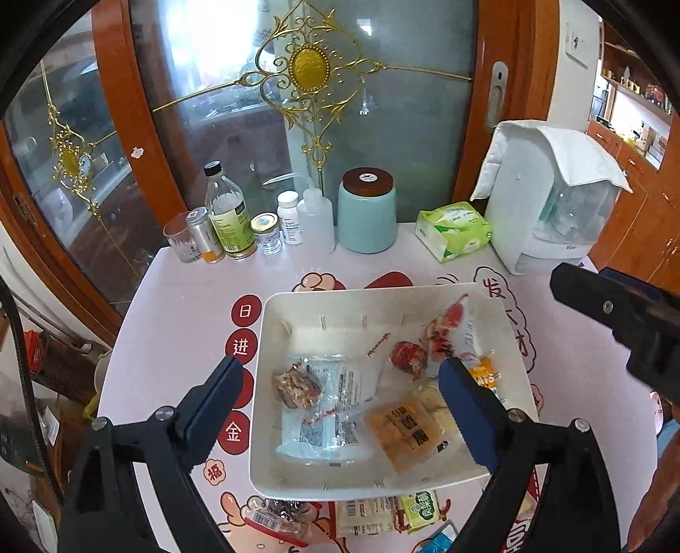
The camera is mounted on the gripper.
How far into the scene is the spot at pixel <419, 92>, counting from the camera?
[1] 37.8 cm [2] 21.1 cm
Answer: [1] 37.8 cm
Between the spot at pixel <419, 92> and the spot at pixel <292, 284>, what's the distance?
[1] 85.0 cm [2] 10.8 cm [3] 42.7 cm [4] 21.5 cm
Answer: [3] 42.7 cm
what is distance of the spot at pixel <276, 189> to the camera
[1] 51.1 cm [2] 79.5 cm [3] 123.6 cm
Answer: [1] 51.1 cm
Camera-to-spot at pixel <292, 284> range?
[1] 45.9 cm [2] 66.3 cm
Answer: [1] 45.9 cm
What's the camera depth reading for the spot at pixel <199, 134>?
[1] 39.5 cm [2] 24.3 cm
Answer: [1] 39.5 cm
